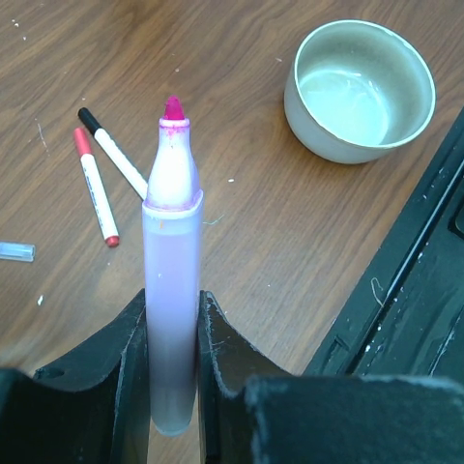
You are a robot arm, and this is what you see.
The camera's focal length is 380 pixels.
Operator: I need the width of the bowl at 360,94.
Robot: 147 mm
Operator: nearer the camera? the bowl at 360,94 or the pink pen at 173,205
Robot: the pink pen
